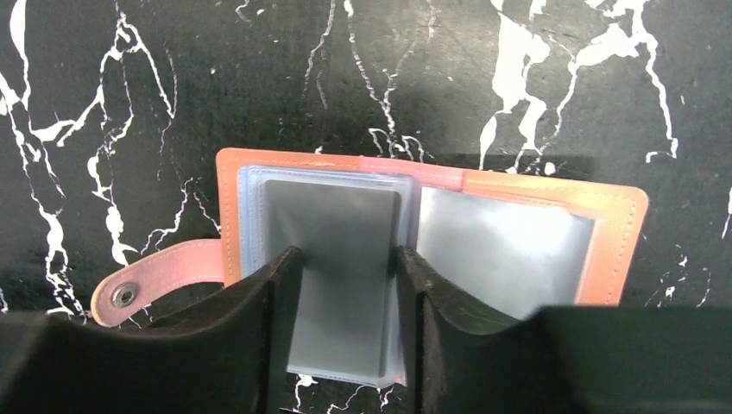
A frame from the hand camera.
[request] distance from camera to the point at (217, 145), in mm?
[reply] 155 mm
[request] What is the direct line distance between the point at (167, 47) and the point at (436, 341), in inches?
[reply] 5.9 in
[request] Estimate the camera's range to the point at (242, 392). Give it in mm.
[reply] 73 mm
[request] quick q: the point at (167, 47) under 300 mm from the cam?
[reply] yes
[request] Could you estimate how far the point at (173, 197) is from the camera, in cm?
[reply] 16.5 cm
